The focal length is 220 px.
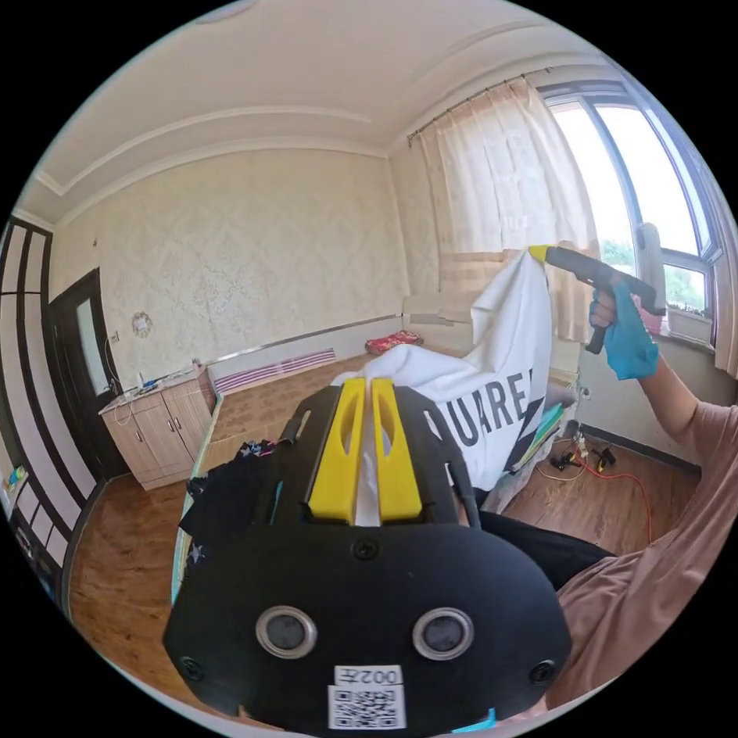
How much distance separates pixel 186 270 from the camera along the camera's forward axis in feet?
5.562

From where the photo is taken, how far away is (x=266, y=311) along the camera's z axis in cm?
220.1

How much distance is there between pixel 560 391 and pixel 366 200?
9.699ft

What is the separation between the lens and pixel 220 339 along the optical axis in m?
2.022

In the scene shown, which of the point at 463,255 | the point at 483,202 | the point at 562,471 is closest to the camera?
the point at 562,471

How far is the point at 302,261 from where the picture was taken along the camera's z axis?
225.2cm

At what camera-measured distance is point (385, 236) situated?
2.619 metres

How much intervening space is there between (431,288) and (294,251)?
1.672 meters

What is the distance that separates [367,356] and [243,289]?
1.582m

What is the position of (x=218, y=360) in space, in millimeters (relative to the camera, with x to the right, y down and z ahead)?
(-1604, -94, 2045)

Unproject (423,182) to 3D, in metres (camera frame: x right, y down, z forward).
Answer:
(0.635, -2.234, 2.047)

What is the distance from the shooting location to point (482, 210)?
5.310 feet

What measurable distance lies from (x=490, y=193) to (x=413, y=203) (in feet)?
3.632

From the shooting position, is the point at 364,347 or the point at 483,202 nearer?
the point at 483,202

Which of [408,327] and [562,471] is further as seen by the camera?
[408,327]

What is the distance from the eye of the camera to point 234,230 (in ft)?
6.013

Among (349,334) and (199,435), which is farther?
(349,334)

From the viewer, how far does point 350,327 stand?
2.677 meters

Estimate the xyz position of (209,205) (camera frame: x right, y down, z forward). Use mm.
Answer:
(-1728, -1768, 1610)

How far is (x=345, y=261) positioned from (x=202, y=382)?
203.5 centimetres

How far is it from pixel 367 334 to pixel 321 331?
0.597 m

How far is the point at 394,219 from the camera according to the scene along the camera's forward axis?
261.7cm

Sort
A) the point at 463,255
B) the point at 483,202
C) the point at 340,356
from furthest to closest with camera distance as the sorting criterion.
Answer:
1. the point at 340,356
2. the point at 463,255
3. the point at 483,202
